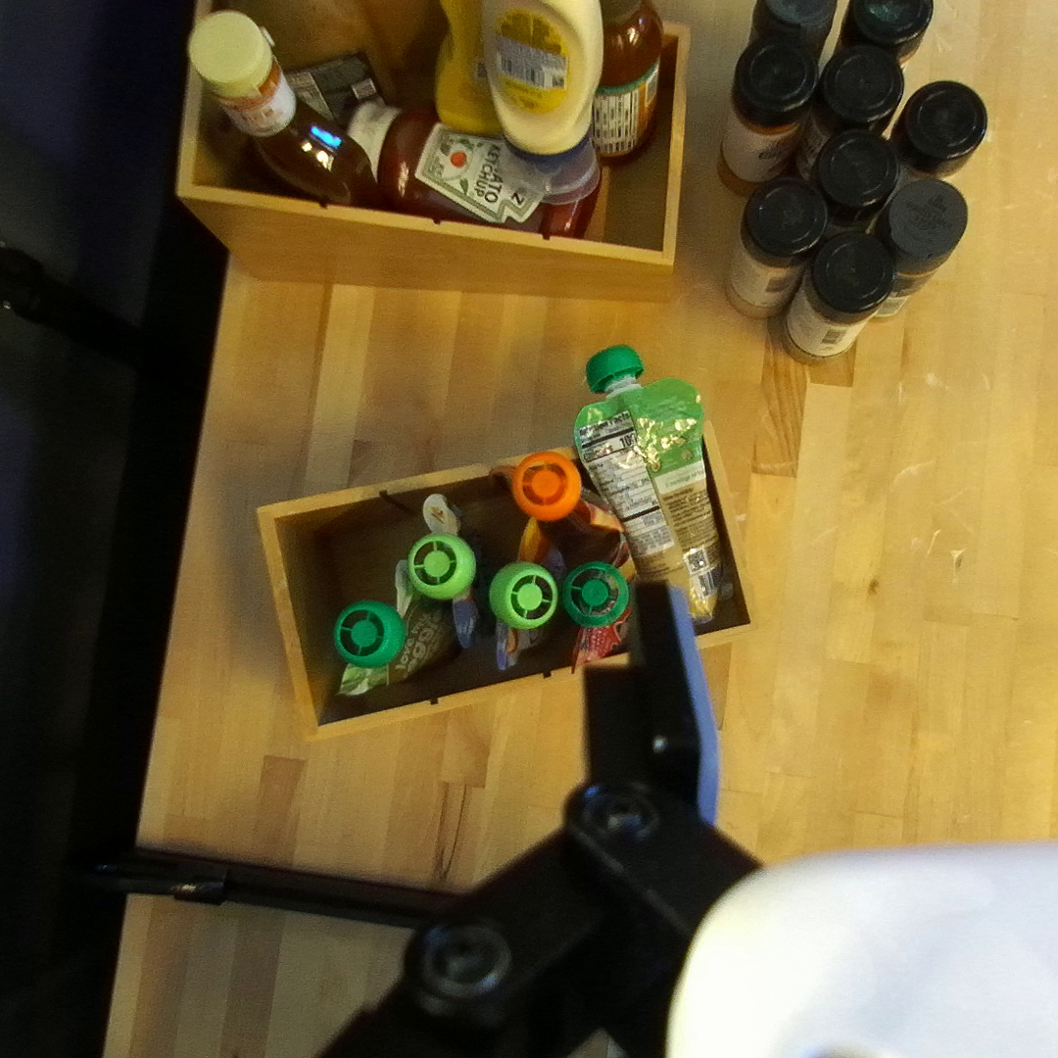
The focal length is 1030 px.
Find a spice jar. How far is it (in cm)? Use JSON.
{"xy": [778, 74], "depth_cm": 55.5}
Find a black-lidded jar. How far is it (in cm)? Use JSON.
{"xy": [784, 215], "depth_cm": 54.7}
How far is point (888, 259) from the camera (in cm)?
53.9
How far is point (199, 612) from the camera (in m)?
0.66
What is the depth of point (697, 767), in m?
0.11
